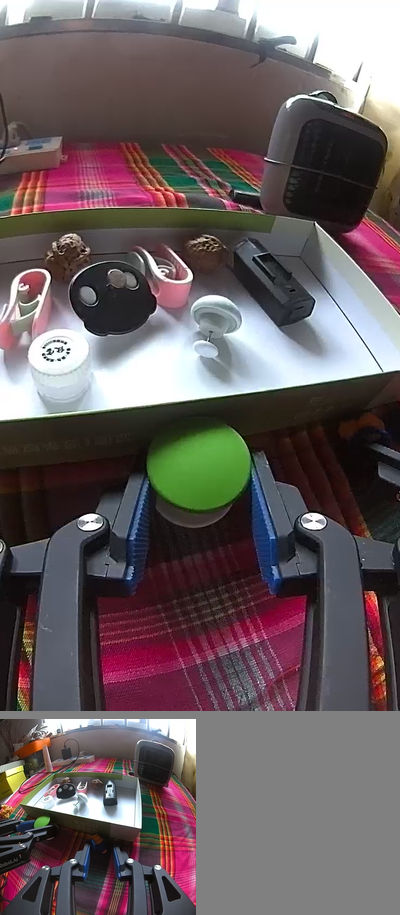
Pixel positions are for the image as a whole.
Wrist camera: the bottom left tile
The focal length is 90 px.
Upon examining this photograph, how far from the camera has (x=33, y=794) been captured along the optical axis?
0.188 m

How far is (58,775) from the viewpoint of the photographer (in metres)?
0.242

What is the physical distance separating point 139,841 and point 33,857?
17.2 cm

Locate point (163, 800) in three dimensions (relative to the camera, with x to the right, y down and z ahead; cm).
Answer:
(16.1, -4.2, 18.7)

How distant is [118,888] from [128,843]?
66mm

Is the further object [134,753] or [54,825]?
[134,753]

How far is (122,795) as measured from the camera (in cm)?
19.8

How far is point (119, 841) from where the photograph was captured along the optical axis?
12.9cm

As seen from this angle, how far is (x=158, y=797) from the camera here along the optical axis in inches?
7.65

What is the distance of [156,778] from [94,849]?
0.245 m

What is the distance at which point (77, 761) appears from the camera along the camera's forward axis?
393 millimetres

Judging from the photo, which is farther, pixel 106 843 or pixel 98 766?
pixel 98 766

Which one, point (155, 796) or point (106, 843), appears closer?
point (106, 843)

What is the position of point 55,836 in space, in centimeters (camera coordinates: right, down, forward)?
(-7.1, 3.2, 14.1)

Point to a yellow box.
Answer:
(6, 783)

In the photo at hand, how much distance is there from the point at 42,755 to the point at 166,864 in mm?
758

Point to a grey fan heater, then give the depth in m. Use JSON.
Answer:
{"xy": [153, 763], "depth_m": 0.183}

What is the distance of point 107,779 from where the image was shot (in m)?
0.217

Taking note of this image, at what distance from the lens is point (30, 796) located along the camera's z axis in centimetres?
18.0
